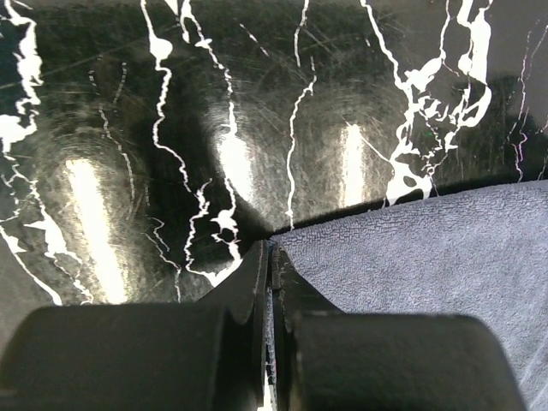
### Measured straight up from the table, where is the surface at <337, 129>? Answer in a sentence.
It's 0 mm up.

